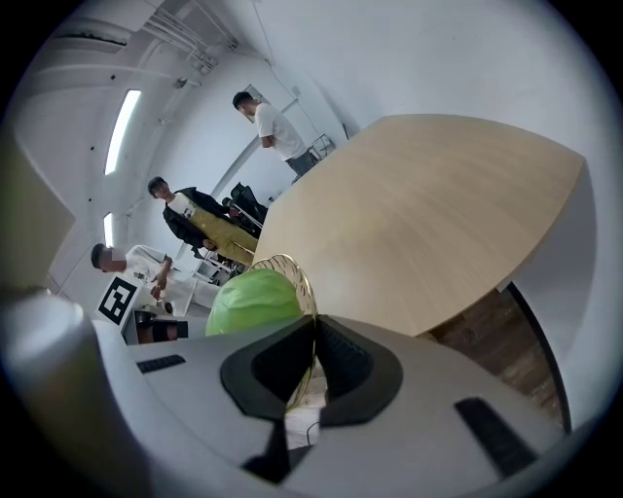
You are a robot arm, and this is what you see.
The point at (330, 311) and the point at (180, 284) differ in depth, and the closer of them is the point at (330, 311).
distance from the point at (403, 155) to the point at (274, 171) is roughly 115.3 inches
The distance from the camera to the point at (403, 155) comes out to 14.6 inches.
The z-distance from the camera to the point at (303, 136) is 92.9 inches.
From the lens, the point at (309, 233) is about 18.4 inches away.
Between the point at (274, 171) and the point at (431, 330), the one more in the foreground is the point at (431, 330).
